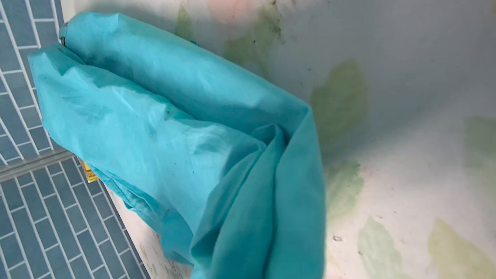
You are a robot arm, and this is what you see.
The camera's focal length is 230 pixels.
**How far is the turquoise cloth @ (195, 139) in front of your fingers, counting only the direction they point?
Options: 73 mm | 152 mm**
73 mm

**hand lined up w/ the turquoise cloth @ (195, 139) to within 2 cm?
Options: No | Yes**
No

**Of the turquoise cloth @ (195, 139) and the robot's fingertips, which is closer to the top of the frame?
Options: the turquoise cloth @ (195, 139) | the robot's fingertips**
the turquoise cloth @ (195, 139)

